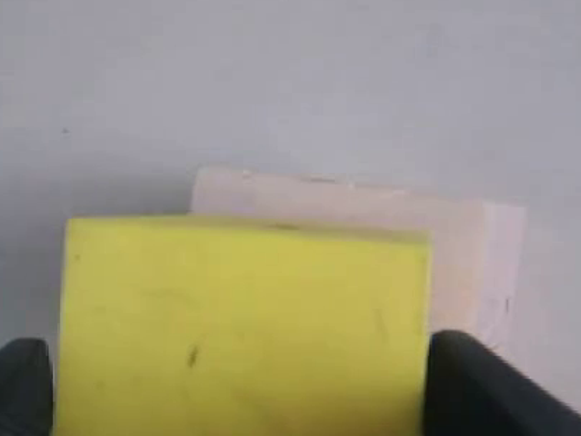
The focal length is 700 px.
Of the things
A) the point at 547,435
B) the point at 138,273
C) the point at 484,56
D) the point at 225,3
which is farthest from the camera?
the point at 225,3

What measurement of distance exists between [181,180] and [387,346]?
20.1 cm

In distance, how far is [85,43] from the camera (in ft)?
1.044

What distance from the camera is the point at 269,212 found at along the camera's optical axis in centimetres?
18.9

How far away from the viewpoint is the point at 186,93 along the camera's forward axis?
295 millimetres

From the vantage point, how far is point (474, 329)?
0.566 feet

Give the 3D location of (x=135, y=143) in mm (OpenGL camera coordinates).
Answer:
(-69, 33, -306)

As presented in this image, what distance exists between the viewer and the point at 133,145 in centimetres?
30.6

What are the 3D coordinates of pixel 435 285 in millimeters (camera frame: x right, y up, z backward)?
(34, -16, -171)

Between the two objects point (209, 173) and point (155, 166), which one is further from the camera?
point (155, 166)

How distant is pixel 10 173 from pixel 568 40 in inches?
9.90

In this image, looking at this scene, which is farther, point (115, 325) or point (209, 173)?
point (209, 173)

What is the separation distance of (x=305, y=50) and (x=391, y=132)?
0.048 metres

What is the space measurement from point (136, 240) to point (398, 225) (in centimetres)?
8.4

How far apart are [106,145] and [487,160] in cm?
16.5

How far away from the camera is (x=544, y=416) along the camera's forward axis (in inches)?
3.63

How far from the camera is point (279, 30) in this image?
0.277m

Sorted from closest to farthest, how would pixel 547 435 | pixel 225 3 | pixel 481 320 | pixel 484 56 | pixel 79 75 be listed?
pixel 547 435, pixel 481 320, pixel 484 56, pixel 225 3, pixel 79 75

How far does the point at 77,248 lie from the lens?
0.108 meters

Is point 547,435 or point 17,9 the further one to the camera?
point 17,9

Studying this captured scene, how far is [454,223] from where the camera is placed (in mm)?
171

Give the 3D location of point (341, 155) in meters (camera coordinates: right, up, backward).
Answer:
(0.019, 0.024, -0.266)
